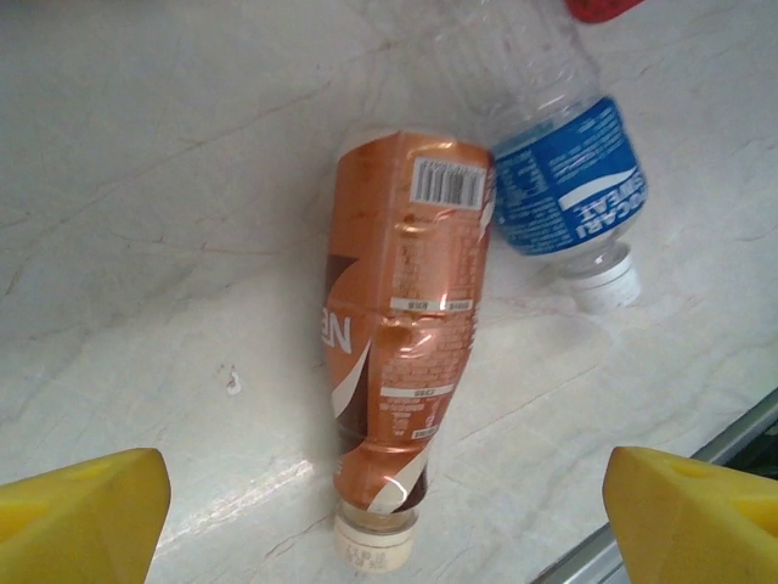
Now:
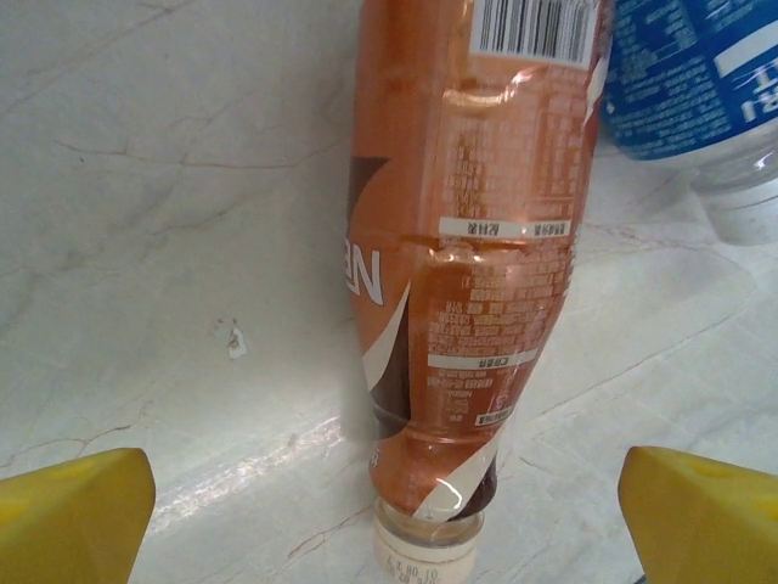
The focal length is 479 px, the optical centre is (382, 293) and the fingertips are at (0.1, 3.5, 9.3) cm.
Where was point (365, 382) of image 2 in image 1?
[331, 412]
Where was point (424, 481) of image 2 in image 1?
[376, 481]
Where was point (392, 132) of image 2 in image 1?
[359, 242]
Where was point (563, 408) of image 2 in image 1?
[476, 435]
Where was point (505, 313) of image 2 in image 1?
[431, 359]
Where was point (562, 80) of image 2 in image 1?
[464, 217]
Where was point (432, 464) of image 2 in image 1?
[382, 467]
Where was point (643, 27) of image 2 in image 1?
[517, 176]
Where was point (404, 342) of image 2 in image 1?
[365, 379]
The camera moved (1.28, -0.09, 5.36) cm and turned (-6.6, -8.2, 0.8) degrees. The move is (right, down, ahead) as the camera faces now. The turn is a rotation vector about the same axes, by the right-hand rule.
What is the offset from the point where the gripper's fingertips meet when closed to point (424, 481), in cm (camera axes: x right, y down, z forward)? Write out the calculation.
In image 1: (376, 481)
Lens distortion: small
With the camera's turn undone = (376, 481) rotated by (6.6, 8.2, -0.8) degrees = (446, 421)
Shift in y = 421 - 481 = -60 px
Pixels from centre = 421 - 293 = 128 px
Depth = (focal length * move down - pixels from centre * move ahead) / shift = (479 * (-0.09) - 128 * 5.36) / (-60) = (-43.11 - 686.08) / (-60) = -729.19 / (-60) = 12.2 cm
Right of the camera = (x - centre x) * depth / focal length = (424 - 382) * 12.2 / 479 = 1.1 cm
Down from the camera = (y - centre y) * depth / focal length = (481 - 293) * 12.2 / 479 = 4.8 cm
From the fingertips = (right, down, depth) - fingertips = (1.1, 4.8, 12.2) - (0.1, 3.5, 9.3) = (1.0, 1.3, 2.9) cm
Is that point where the fingertips would close? no
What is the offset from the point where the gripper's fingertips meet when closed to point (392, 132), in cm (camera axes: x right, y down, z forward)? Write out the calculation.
In image 1: (359, 242)
Lens distortion: small
With the camera's turn undone = (359, 242) rotated by (6.6, 8.2, -0.8) degrees = (427, 185)
Shift in y = 185 - 132 = 53 px
Pixels from centre = 185 - 293 = -108 px
Depth = (focal length * move down - pixels from centre * move ahead) / shift = (479 * (-0.09) - (-108) * 5.36) / 53 = (-43.11 - (-578.88)) / 53 = 535.77 / 53 = 10.1 cm
Right of the camera = (x - centre x) * depth / focal length = (392 - 382) * 10.1 / 479 = 0.2 cm
Down from the camera = (y - centre y) * depth / focal length = (132 - 293) * 10.1 / 479 = -3.4 cm
From the fingertips = (right, down, depth) - fingertips = (0.2, -3.4, 10.1) - (0.1, 3.5, 9.3) = (0.1, -6.9, 0.8) cm
Is that point where the fingertips would close? no
